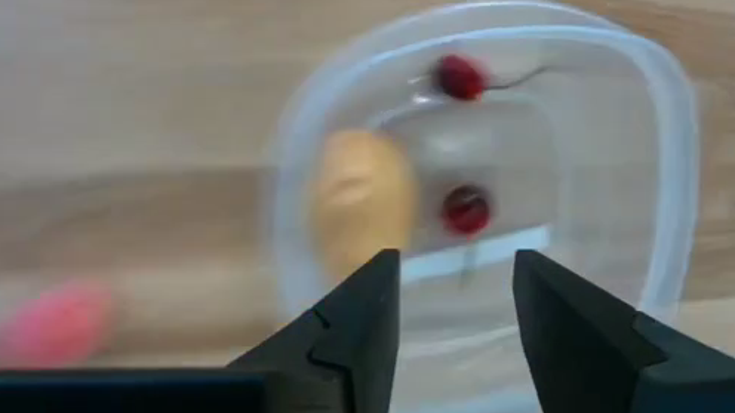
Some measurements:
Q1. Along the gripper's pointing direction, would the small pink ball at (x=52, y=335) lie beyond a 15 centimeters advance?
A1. No

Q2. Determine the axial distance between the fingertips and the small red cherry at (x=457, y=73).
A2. 11.6 centimeters

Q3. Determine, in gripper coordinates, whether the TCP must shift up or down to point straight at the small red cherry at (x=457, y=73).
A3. Up

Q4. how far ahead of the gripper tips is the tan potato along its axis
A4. 6.5 centimeters

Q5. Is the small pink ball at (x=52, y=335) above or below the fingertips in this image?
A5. Below

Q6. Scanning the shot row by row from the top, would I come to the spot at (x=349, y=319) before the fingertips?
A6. No

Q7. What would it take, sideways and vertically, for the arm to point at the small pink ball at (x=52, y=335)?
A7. Left by 16.4 centimeters / down by 6.8 centimeters

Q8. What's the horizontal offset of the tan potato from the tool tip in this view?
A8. Left by 3.1 centimeters

